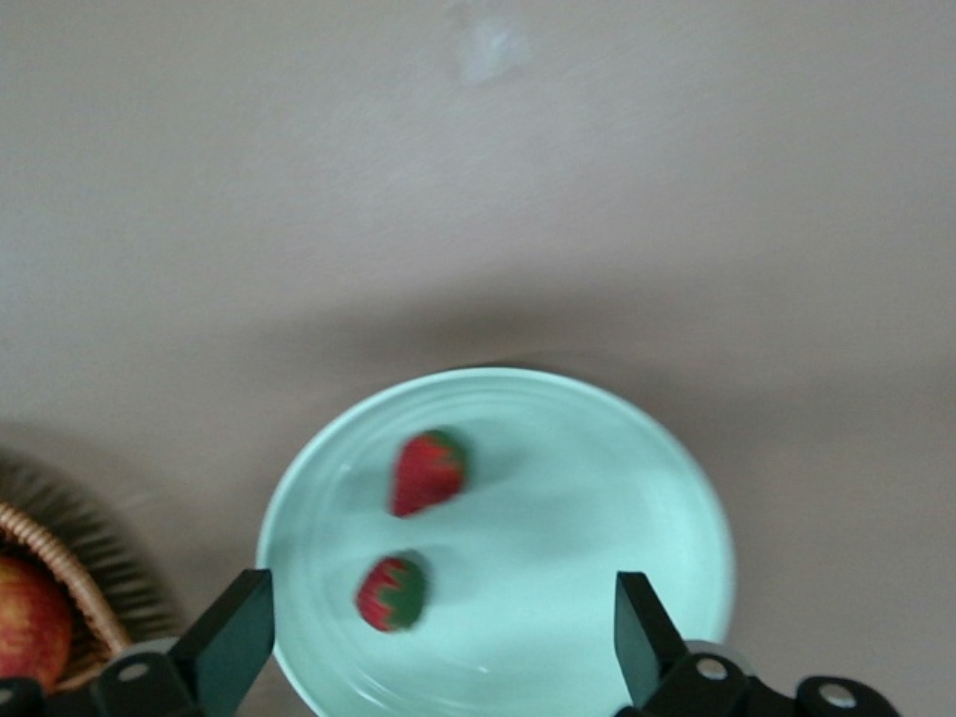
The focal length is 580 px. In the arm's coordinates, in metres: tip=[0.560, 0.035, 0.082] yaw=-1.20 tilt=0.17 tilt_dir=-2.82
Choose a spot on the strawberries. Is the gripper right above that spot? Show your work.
Strawberries: at (427, 471)
Spot straight below the gripper: (458, 469)
Error right in the image ≈ -0.012 m
Error up in the image ≈ 0.002 m
Image right, in the arm's axes = (cos(yaw), sin(yaw)) = (cos(-1.20), sin(-1.20)) = (0.362, -0.932)
Image up, in the arm's axes = (-sin(yaw), cos(yaw)) = (0.932, 0.362)
Move = error right × image right + error up × image up = -0.012 × (0.362, -0.932) + 0.002 × (0.932, 0.362) = (-0.002, 0.012) m
New position = tip + move = (0.560, 0.035) + (-0.002, 0.012) = (0.558, 0.047) m
Distance to move = √((-0.002)² + 0.012²) = 0.012 m
Lined up (within 0.02 m)? 0.012 < 0.02, so yes
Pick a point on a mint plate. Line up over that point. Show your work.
Mint plate: at (657, 478)
Spot straight below the gripper: (458, 469)
Error right in the image ≈ 0.084 m
Error up in the image ≈ -0.009 m
Image right, in the arm's axes = (cos(yaw), sin(yaw)) = (cos(-1.20), sin(-1.20)) = (0.362, -0.932)
Image up, in the arm's axes = (-sin(yaw), cos(yaw)) = (0.932, 0.362)
Move = error right × image right + error up × image up = 0.084 × (0.362, -0.932) + (-0.009) × (0.932, 0.362) = (0.022, -0.082) m
New position = tip + move = (0.560, 0.035) + (0.022, -0.082) = (0.582, -0.047) m
Distance to move = √(0.022² + (-0.082)²) = 0.085 m
Lined up before moving (within 0.02 m)? 0.085 ≥ 0.02, so no
